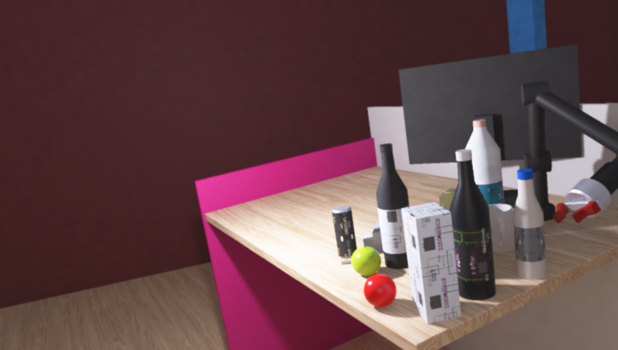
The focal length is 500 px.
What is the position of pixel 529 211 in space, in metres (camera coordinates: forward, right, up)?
(1.026, 0.453, -0.076)

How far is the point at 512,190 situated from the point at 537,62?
0.429 metres

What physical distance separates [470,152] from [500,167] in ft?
1.101

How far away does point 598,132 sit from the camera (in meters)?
1.176

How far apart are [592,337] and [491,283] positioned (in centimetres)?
83.5

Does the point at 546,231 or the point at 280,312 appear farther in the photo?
the point at 280,312

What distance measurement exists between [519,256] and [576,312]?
0.738 meters

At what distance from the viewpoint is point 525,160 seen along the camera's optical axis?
1.381 m

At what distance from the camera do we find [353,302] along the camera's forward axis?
3.546 ft

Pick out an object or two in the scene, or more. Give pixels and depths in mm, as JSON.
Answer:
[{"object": "can", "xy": [344, 231], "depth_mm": 1306}, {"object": "bottle", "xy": [528, 230], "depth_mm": 1032}, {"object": "monitor", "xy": [490, 98], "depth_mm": 1538}]

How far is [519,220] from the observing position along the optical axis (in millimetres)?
1039

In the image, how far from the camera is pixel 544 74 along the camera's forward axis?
1449 mm

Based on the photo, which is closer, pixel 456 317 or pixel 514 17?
pixel 456 317

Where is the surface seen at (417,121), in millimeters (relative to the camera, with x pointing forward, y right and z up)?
(1670, 362, 179)

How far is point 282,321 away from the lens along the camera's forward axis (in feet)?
7.378

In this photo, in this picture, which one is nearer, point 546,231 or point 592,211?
point 592,211

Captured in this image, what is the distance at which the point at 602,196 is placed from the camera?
3.467 feet

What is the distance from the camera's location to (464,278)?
1.008 m
